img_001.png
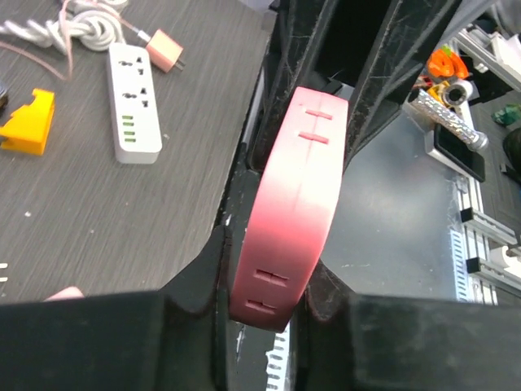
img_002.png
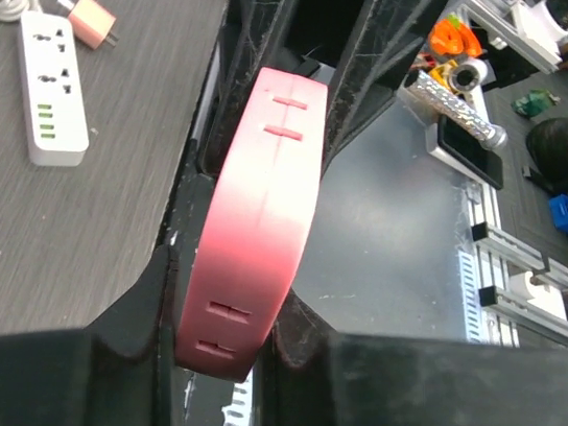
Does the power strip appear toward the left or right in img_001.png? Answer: Left
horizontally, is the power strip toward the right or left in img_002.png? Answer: Left
